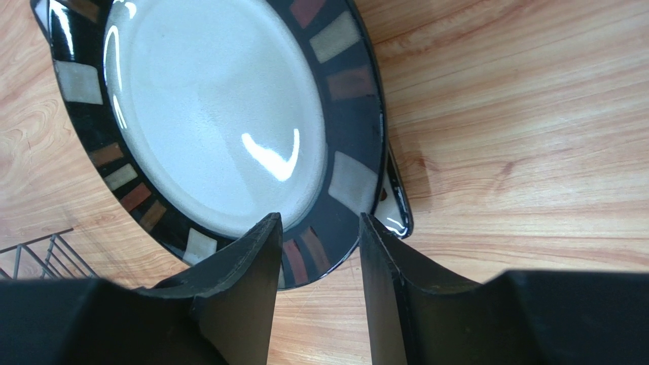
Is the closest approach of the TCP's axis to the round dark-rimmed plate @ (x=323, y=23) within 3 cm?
Nope

